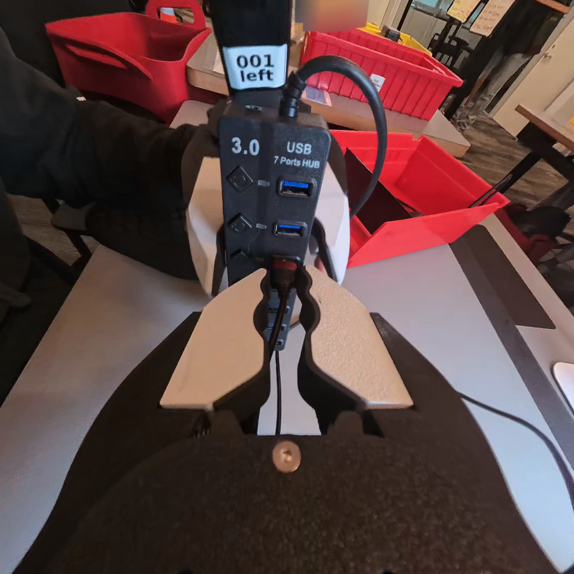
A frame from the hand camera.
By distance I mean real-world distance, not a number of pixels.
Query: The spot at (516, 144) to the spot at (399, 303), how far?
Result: 209.4 inches
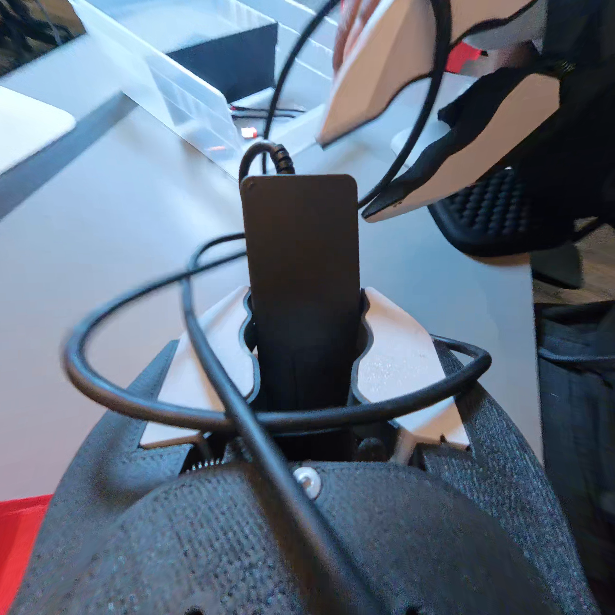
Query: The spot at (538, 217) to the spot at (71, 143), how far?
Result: 23.3 inches
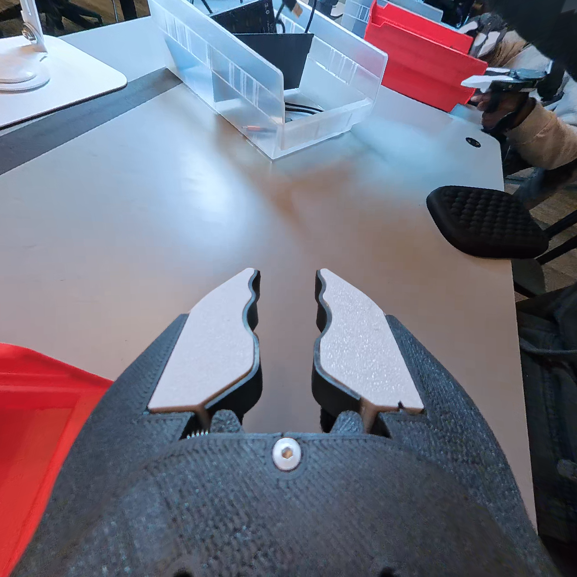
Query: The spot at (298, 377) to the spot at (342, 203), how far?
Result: 9.3 inches
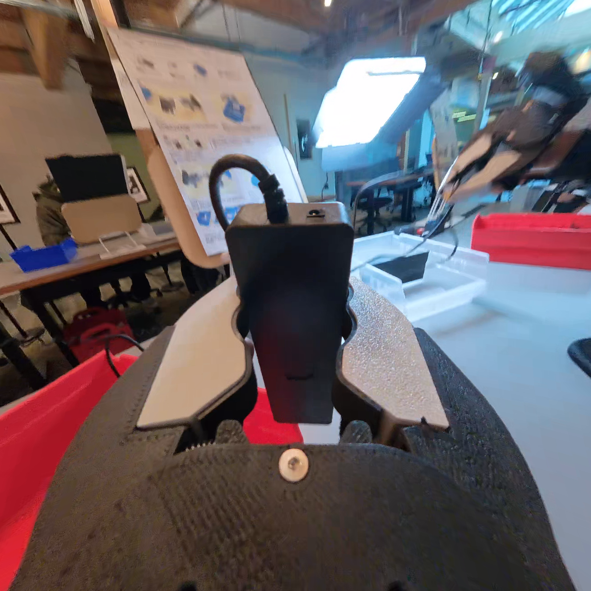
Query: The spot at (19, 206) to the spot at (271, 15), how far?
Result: 200.9 inches
